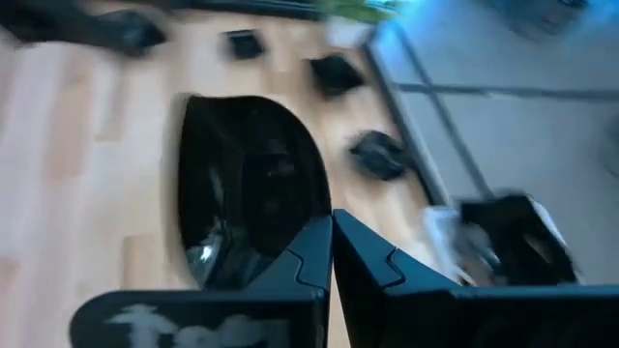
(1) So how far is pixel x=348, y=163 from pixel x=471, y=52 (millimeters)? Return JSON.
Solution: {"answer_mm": 2470}
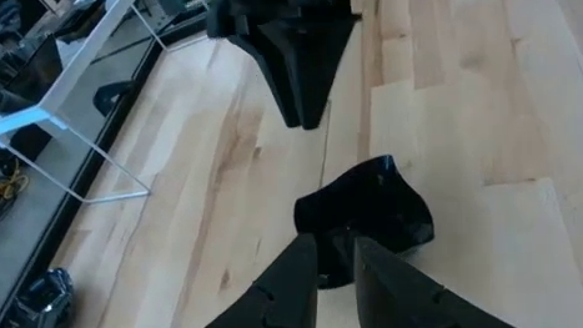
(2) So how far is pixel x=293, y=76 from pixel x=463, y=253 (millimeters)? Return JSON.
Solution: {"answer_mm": 163}
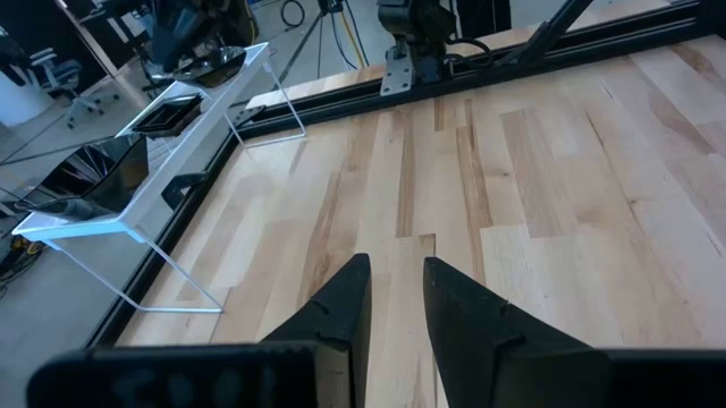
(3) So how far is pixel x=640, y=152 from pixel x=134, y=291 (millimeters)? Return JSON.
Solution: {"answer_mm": 584}
